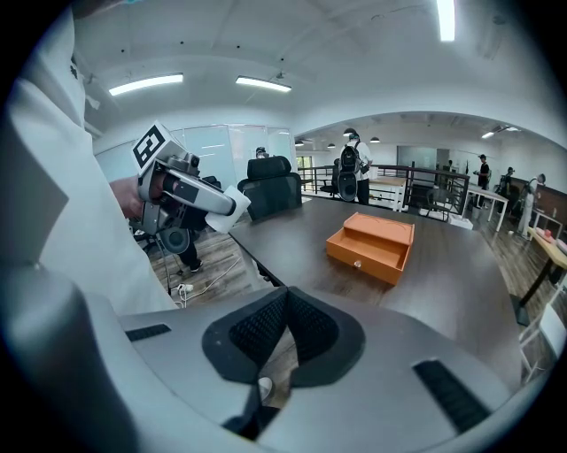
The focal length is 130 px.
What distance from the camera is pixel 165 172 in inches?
5.43

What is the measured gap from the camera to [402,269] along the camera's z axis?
0.879 feet

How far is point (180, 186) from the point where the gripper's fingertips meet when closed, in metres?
0.16

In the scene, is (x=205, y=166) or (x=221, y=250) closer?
(x=221, y=250)

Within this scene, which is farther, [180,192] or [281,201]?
[281,201]

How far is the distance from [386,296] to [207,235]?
9.876 feet

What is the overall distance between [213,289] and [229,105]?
4123 mm

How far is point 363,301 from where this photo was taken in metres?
0.28

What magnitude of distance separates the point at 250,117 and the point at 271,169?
3431 mm

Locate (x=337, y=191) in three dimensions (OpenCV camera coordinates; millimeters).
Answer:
(1320, -831, 3248)

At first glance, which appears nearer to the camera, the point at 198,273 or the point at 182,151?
the point at 182,151

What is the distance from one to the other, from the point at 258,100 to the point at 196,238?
13.279 feet

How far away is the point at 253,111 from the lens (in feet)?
10.14

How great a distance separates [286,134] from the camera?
396.3cm

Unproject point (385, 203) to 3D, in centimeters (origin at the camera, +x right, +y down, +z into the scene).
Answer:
(222.4, -44.4, 254.5)

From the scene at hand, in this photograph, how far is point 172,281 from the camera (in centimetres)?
135.6

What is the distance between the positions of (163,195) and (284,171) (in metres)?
1.00

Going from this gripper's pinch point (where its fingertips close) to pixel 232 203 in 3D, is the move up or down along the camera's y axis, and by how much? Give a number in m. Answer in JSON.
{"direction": "up", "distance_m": 0.080}

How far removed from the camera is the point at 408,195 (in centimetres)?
223.8

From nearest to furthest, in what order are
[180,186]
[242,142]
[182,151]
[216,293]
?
[180,186] → [182,151] → [216,293] → [242,142]

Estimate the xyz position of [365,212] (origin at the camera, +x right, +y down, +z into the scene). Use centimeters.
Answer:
(50.3, -7.0, 76.8)

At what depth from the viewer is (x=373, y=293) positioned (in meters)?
0.29

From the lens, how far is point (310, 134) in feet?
13.15

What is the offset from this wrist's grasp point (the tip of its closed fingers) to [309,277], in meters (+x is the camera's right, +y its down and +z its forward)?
(0.079, 0.107, 0.273)

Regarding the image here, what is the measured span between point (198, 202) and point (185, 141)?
11.872 feet

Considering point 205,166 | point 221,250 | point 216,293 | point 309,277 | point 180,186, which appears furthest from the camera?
point 205,166

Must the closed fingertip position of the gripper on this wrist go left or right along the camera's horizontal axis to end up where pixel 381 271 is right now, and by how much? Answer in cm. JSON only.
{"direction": "right", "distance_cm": 27.2}
